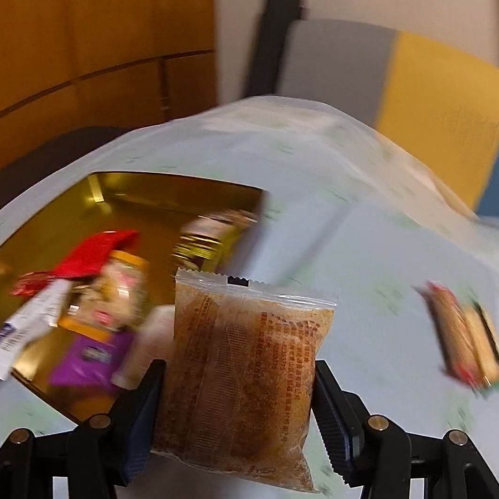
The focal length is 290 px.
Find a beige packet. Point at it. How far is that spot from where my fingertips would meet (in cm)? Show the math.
Where the fingertips would meet: pixel (239, 367), depth ≈ 12.9 cm
Beige packet: pixel (234, 410), depth ≈ 9.9 cm
Ahead = object depth - fingertip depth = 9.9 - 12.9 = -3.0 cm
Right of the fingertips ≈ -0.2 cm
Down from the fingertips ≈ 0.8 cm
Distance = sqrt(ahead^2 + right^2 + down^2) = sqrt((-3.0)^2 + (-0.2)^2 + 0.8^2) = 3.1 cm
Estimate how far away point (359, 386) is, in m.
0.212
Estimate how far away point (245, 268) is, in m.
0.286
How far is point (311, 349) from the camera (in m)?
0.114
